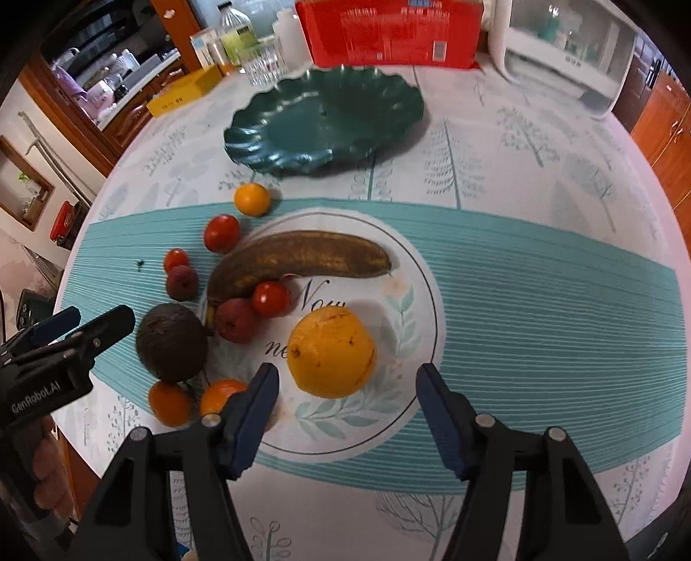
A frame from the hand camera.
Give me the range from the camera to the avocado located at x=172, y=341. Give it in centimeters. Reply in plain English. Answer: Looking through the camera, the avocado located at x=172, y=341 is about 15cm away.
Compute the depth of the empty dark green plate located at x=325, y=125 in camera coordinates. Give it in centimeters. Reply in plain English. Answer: The distance between the lens and the empty dark green plate located at x=325, y=125 is 27cm.
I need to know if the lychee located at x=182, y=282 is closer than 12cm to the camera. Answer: no
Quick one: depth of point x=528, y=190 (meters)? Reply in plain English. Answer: The camera sees point x=528, y=190 at a depth of 0.21m.
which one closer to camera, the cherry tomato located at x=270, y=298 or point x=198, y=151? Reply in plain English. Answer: Weighing the cherry tomato located at x=270, y=298 against point x=198, y=151 for camera distance, the nearer is the cherry tomato located at x=270, y=298.
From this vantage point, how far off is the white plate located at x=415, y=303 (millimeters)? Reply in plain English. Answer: From the viewpoint of this photo, the white plate located at x=415, y=303 is 188mm away.
